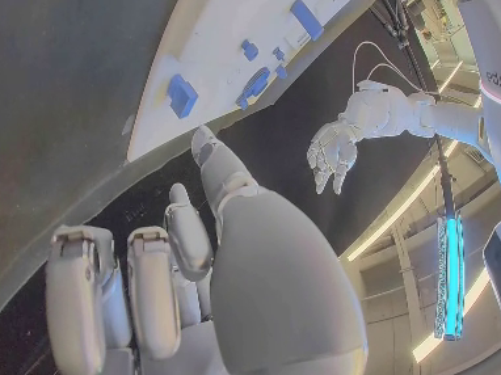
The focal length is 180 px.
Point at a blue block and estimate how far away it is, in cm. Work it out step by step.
Location: (181, 93)
Opposite edges: (171, 105), (191, 85)
Size in pixels = sqrt((191 - 171)^2 + (105 - 85)^2) = 28 px
Real size: about 2.2 cm
Distance = focal length * real size / size in pixels = 180 * 2.2 / 28 = 14.1 cm
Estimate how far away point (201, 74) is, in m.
0.157
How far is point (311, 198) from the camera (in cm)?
117.4
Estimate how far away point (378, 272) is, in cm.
225.7
